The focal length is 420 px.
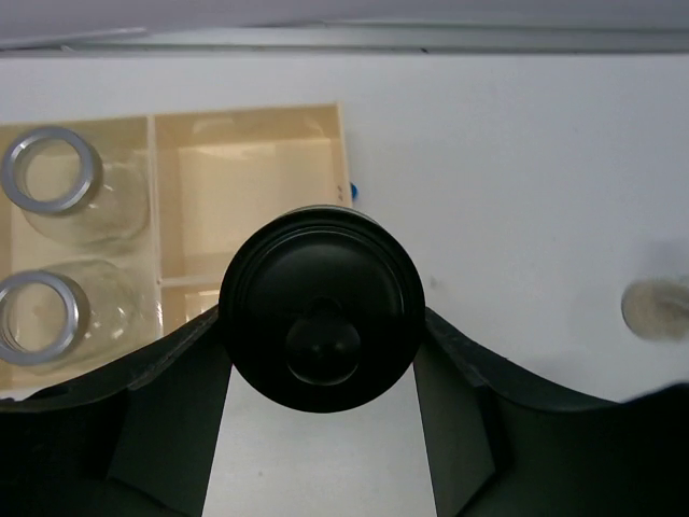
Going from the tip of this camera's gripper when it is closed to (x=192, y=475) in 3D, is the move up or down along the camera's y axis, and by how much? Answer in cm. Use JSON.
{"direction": "down", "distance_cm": 3.7}

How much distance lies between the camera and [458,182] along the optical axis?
452 millimetres

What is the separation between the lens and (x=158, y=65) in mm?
447

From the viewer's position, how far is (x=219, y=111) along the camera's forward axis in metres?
0.381

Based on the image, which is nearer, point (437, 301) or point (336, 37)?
point (437, 301)

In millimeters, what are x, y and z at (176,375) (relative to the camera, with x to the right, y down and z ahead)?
(-38, 25, 97)

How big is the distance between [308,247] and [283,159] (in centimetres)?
33.4

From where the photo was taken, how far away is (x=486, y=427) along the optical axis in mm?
70

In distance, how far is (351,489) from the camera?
0.401 metres

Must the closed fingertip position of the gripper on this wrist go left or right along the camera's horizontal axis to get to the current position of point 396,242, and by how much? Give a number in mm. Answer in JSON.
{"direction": "right", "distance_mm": 23}

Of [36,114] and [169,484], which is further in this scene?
[36,114]

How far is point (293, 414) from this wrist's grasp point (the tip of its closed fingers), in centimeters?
28.9

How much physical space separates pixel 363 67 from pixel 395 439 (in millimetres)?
394

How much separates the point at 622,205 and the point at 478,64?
0.226 m

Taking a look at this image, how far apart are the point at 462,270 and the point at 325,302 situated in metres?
0.346

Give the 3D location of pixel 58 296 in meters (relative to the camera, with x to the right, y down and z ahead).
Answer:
(-0.207, 0.023, 0.306)

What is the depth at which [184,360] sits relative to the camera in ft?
0.333

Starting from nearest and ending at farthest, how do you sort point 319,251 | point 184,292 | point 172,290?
1. point 319,251
2. point 172,290
3. point 184,292

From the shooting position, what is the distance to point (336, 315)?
113 mm

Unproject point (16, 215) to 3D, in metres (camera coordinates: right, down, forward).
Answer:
(-0.318, -0.049, 0.409)

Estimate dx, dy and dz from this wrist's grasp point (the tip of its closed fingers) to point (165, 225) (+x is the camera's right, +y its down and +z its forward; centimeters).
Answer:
(-14.7, -5.2, 21.7)

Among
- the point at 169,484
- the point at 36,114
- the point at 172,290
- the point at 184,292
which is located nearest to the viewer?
the point at 169,484

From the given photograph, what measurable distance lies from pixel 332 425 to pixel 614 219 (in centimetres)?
37.7

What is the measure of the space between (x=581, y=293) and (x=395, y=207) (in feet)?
0.720

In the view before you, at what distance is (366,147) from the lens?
1.478ft

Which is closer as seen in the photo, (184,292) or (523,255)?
(184,292)

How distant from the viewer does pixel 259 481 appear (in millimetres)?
396
